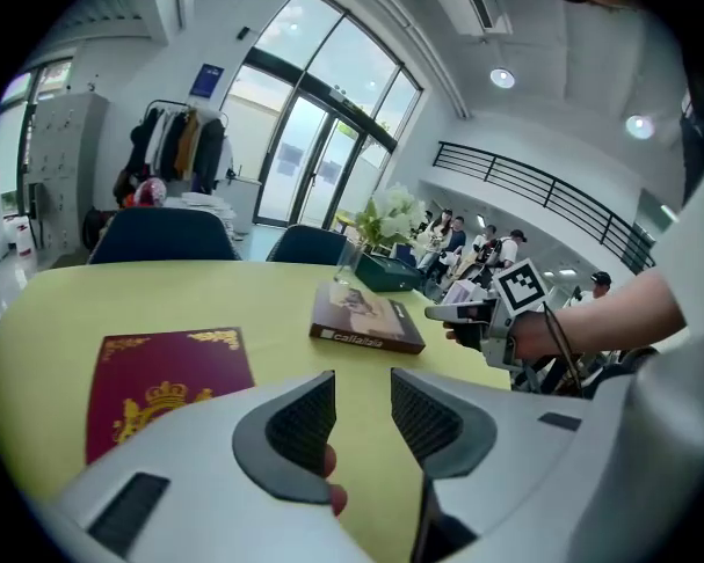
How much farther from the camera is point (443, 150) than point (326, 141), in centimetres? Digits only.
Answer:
107.0
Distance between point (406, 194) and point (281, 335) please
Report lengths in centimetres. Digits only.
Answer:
41.0
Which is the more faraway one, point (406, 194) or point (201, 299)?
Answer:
point (406, 194)
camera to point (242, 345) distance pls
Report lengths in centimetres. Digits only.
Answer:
22.6
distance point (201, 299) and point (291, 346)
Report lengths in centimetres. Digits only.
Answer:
18.6
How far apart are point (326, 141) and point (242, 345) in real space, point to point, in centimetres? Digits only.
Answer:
365.1
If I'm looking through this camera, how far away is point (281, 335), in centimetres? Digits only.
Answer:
27.3
